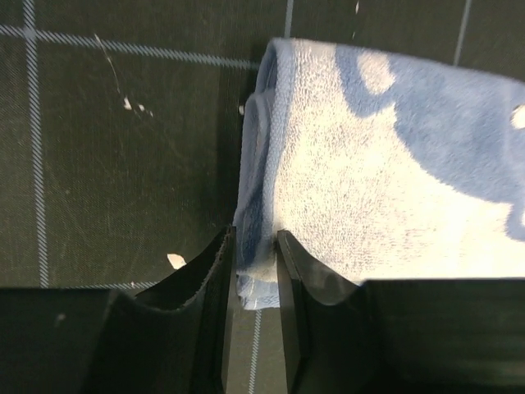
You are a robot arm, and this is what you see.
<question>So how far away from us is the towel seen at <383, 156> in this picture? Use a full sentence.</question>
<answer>The camera depth at the towel seen at <383, 156> is 0.151 m.</answer>
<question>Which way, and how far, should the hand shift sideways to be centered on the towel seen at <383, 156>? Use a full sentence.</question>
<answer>The arm's lateral step to align the jaws with the towel seen at <383, 156> is 0.060 m right.</answer>
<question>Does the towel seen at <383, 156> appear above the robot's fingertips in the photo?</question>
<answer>Yes.</answer>
